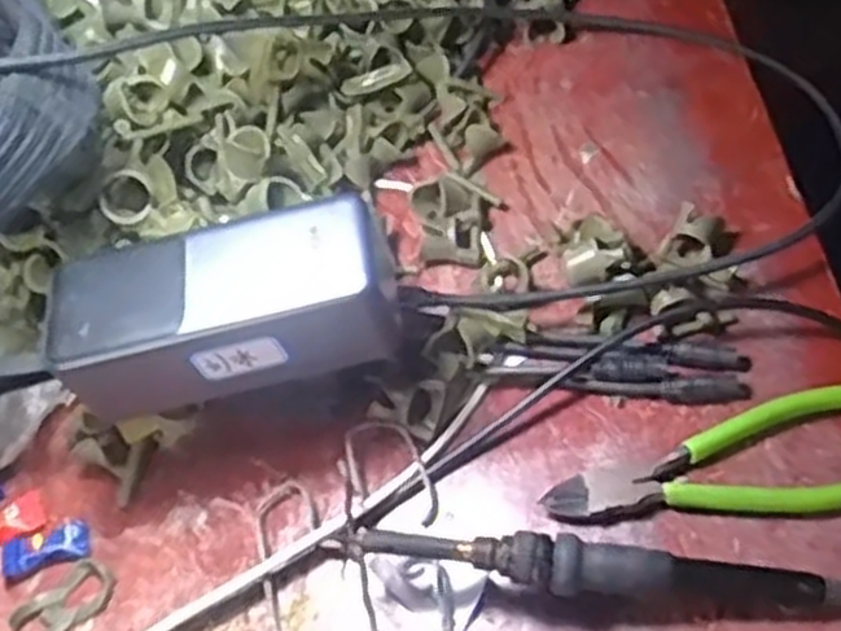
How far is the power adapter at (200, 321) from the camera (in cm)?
40.4
